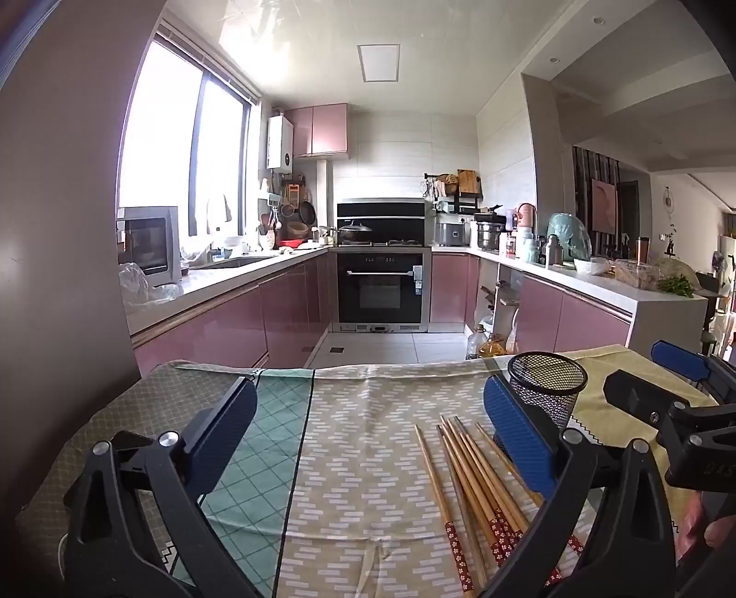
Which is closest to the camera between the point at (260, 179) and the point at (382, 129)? point at (260, 179)
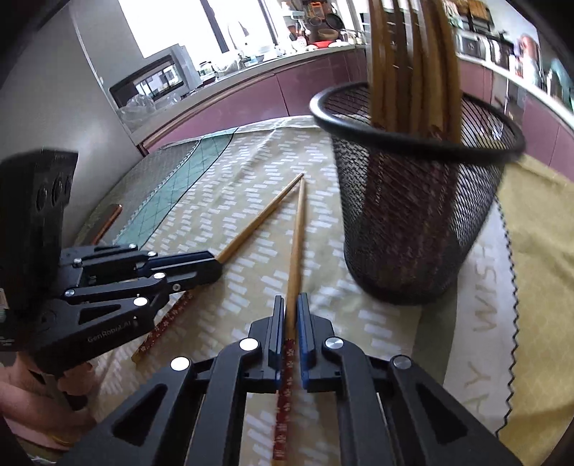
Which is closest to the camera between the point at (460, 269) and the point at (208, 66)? point at (460, 269)
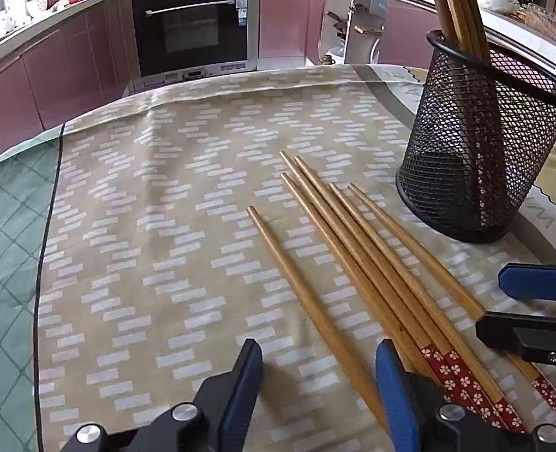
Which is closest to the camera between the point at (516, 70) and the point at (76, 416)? point at (76, 416)
